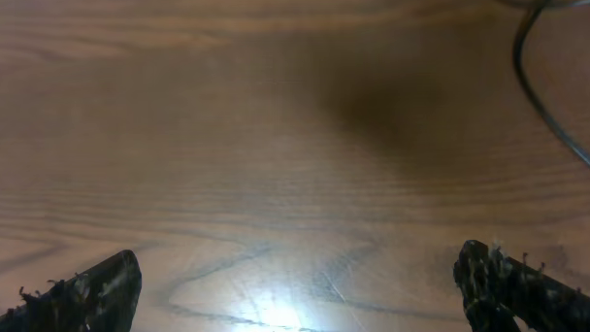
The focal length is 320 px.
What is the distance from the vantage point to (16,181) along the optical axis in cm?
29.5

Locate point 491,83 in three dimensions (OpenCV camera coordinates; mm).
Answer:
(155, -66, 249)

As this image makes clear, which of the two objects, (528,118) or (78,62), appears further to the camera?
(78,62)

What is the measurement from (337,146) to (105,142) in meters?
0.21

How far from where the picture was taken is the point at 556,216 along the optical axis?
0.765ft

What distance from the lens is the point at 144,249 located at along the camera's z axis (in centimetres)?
27.2

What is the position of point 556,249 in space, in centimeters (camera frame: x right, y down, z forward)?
(19.1, 6.1, 23.1)

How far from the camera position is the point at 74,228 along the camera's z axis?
0.926ft

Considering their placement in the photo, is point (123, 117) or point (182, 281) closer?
point (182, 281)

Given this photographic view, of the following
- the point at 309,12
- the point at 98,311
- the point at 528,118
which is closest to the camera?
the point at 98,311

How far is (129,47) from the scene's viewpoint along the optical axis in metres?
0.29

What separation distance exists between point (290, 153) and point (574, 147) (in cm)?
21.5

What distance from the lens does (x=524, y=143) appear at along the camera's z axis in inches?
9.50

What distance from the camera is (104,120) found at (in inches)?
11.38

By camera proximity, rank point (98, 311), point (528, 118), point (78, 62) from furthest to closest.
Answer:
1. point (78, 62)
2. point (528, 118)
3. point (98, 311)

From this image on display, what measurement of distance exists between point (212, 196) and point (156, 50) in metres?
0.15

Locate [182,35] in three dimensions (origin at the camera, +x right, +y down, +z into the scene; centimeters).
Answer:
(-10.4, -12.1, 28.8)

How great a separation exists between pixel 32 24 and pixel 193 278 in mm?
300

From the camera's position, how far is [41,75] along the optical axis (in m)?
0.30

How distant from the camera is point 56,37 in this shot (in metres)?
0.30

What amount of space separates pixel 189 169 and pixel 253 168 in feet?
0.19

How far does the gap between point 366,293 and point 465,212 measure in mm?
98

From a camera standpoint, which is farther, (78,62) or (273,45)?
(78,62)
